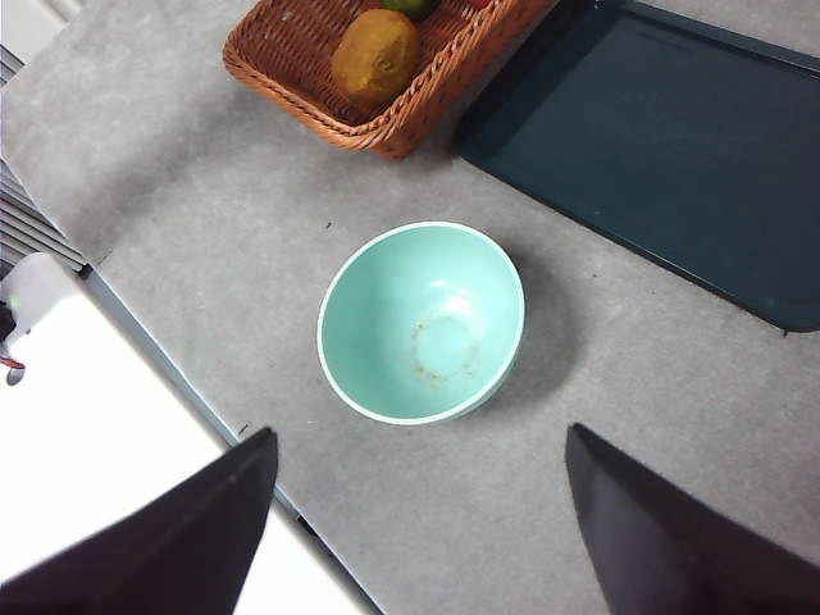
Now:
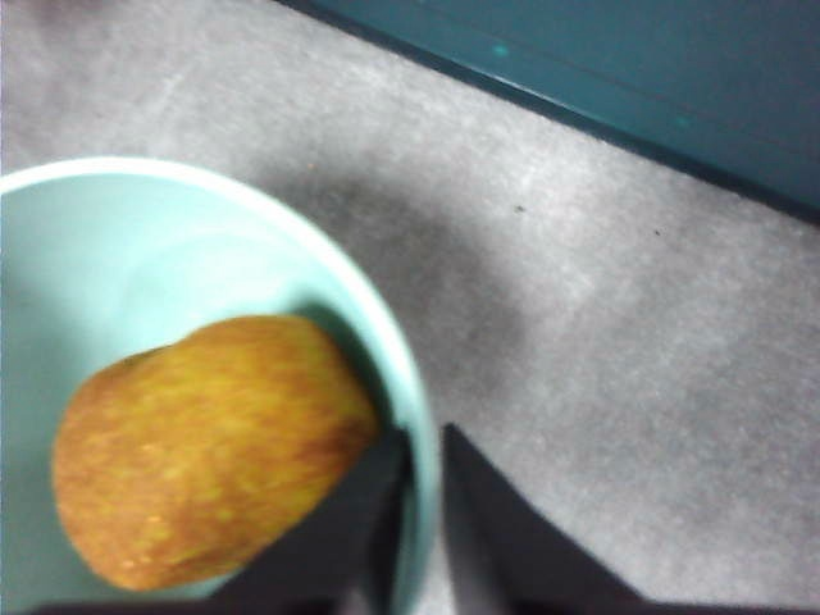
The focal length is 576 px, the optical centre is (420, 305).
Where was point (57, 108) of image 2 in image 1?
[401, 210]
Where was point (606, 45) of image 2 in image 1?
[642, 216]
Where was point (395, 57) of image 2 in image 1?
[552, 210]
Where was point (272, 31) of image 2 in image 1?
[500, 193]
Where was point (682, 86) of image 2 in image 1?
[672, 236]
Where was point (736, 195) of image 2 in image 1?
[690, 283]
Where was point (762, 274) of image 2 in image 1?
[697, 315]
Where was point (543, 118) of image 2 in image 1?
[612, 242]
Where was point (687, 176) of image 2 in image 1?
[670, 272]
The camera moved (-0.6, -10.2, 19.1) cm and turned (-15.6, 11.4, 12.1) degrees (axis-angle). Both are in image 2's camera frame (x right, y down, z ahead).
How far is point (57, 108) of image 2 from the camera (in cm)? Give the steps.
Same point in image 1: (401, 210)
Lens distortion: small
Corrected for the turn = (401, 210) rotated by (15.6, -11.4, -12.1) degrees = (237, 52)
Parallax in x = 237 − 57 = 180 px
Pixels from centre = 237 − 420 = -183 px
Depth = (focal length × move right − pixels from centre × move ahead) / parallax = (576 × (-0.6) − (-183) × 19.1) / 180 = (-345.6 − (-3495.3)) / 180 = 3149.7 / 180 = 17.5 cm
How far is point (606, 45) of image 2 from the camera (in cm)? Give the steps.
Same point in image 1: (642, 216)
Lens distortion: small
Corrected for the turn = (642, 216) rotated by (15.6, -11.4, -12.1) degrees = (492, 18)
Parallax in x = 492 − 606 = -114 px
Pixels from centre = 492 − 420 = 72 px
Depth = (focal length × move right − pixels from centre × move ahead) / parallax = (576 × (-0.6) − 72 × 19.1) / (-114) = (-345.6 − 1375.2) / (-114) = -1720.8 / (-114) = 15.1 cm
